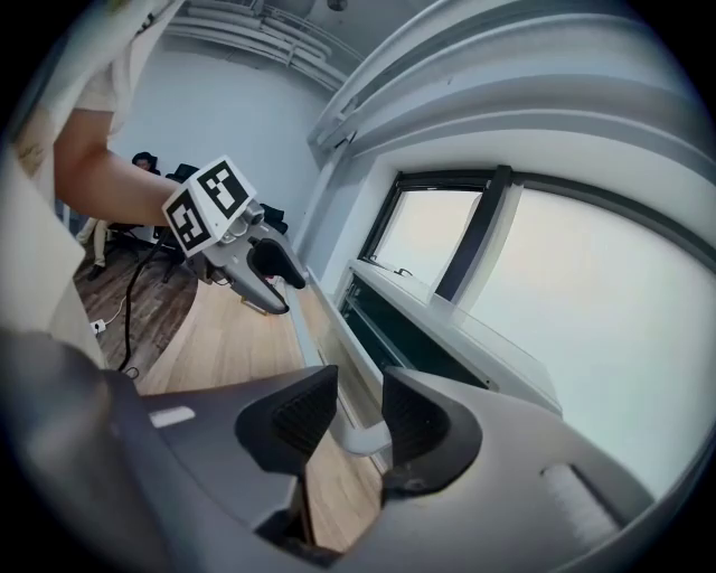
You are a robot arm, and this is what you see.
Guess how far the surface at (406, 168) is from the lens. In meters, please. That's 1.29 m.
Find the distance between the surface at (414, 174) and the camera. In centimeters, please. 128 cm.
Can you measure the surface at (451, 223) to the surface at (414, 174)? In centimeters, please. About 63 cm.
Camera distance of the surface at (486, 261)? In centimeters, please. Its depth is about 79 cm.
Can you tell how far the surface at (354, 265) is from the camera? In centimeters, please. The camera is 37 cm from the surface at (354, 265).
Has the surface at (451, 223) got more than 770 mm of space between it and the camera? yes
